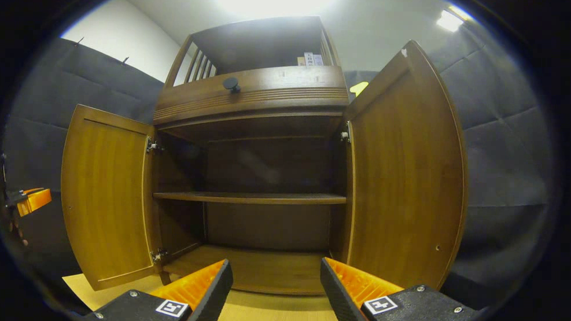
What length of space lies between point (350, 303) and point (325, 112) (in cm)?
30.9

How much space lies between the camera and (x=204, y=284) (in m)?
0.086

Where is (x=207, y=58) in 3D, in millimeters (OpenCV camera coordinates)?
(-371, -594, 738)

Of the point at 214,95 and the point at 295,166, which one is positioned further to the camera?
the point at 295,166

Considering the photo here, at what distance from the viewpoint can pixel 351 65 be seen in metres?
1.164

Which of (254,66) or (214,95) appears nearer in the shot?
(214,95)

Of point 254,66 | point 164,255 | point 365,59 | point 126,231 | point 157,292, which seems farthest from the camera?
point 365,59

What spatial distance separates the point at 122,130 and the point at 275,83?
12.26 inches

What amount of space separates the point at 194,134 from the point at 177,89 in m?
0.141

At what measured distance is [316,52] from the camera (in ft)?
2.295

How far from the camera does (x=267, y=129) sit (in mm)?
437

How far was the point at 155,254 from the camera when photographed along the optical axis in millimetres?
281

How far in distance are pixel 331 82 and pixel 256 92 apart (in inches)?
5.54

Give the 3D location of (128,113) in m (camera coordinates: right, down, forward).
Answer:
(-0.993, -0.384, 0.835)

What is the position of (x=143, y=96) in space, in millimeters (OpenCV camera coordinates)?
(-975, -545, 951)

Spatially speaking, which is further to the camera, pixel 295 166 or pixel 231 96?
pixel 295 166

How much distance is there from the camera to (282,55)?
2.453 feet

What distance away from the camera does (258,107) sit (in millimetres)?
317

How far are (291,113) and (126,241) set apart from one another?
41.8 centimetres

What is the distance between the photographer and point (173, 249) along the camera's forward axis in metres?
0.350

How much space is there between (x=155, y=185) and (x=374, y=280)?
423mm

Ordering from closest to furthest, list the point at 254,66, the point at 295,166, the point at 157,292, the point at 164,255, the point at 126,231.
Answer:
1. the point at 157,292
2. the point at 126,231
3. the point at 164,255
4. the point at 295,166
5. the point at 254,66

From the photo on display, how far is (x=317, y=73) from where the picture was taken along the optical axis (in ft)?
1.046
